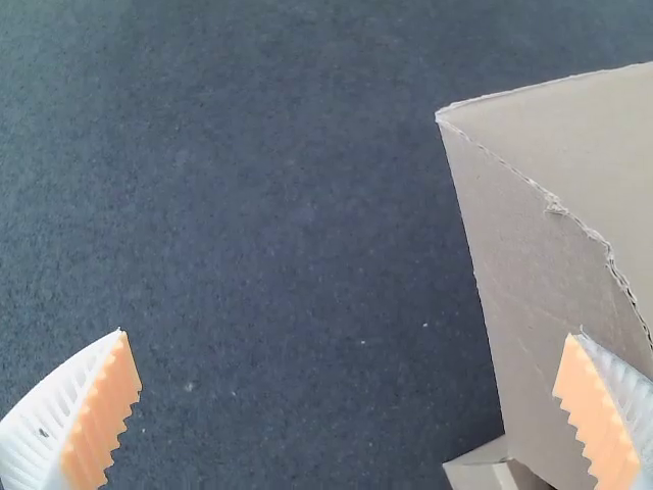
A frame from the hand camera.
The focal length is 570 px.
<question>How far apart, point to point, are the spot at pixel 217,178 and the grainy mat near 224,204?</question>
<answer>about 1.8 centimeters</answer>
